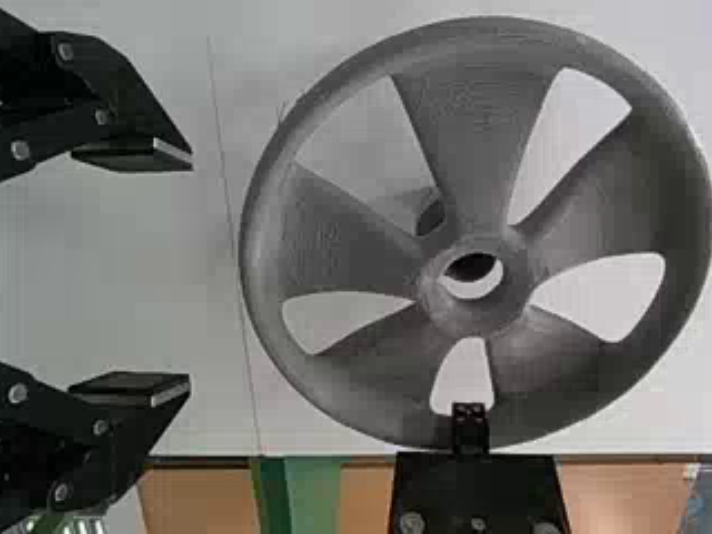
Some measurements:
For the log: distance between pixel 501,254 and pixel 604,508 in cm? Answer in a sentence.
From pixel 501,254 to pixel 604,508 it is 95.7 cm.

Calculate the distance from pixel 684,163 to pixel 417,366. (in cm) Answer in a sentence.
distance from pixel 684,163 to pixel 417,366 is roughly 21.0 cm

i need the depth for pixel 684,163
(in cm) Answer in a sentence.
From the viewpoint of this photo, pixel 684,163 is 24.9 cm away.

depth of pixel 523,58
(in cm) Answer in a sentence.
The range from the camera to pixel 523,58 is 22.8 cm.

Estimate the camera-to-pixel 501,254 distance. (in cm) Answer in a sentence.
Pixel 501,254 is at a depth of 28.5 cm.

